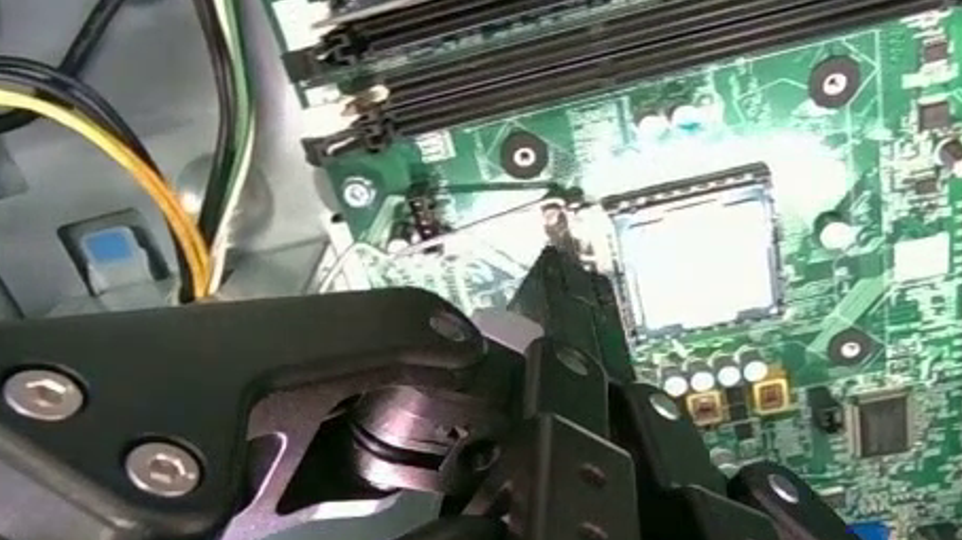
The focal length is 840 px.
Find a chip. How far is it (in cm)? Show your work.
Location: (880, 418)
Edge pixels: (848, 428), (909, 422)
Size in the image = sqrt((909 - 848)**2 + (428 - 422)**2) = 61 px
Physical size ~ 1.7 cm
Depth = focal length * physical size / size in the image = 840 * 1.7 / 61 = 23.4 cm
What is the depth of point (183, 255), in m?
0.207
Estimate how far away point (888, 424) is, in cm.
24.7
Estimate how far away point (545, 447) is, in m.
0.094
